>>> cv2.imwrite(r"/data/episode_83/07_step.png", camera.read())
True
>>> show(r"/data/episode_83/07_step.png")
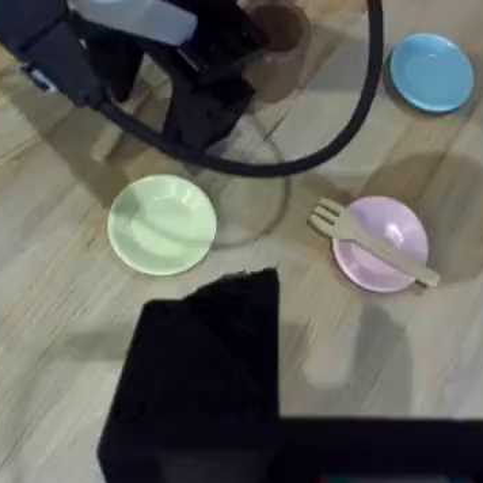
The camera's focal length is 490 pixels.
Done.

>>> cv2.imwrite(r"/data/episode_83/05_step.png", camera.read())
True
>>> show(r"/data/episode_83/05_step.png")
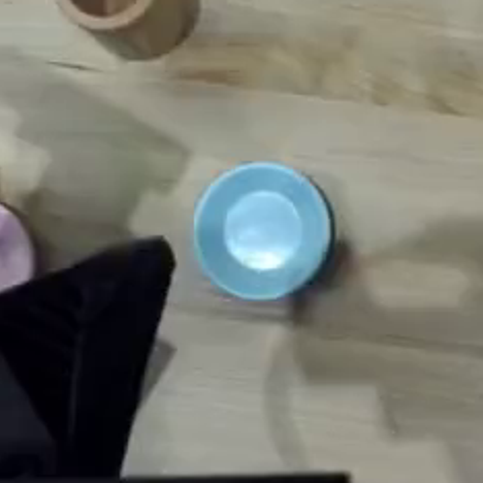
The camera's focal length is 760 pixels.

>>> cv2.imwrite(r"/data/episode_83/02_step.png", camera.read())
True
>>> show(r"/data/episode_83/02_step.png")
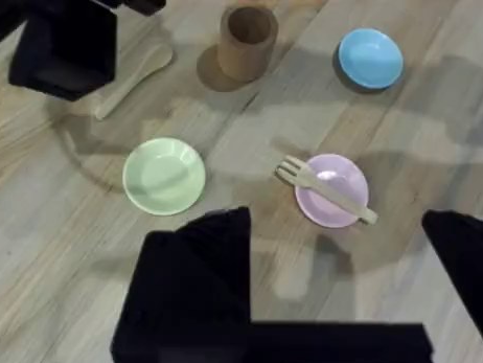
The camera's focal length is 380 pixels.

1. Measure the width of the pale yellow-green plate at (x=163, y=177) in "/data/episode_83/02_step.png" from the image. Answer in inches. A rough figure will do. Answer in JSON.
{"result_in": 3}
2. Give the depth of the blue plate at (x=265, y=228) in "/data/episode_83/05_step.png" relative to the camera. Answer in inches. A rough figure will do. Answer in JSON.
{"result_in": 17}
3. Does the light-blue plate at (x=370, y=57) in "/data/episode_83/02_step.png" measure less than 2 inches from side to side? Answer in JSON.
{"result": false}
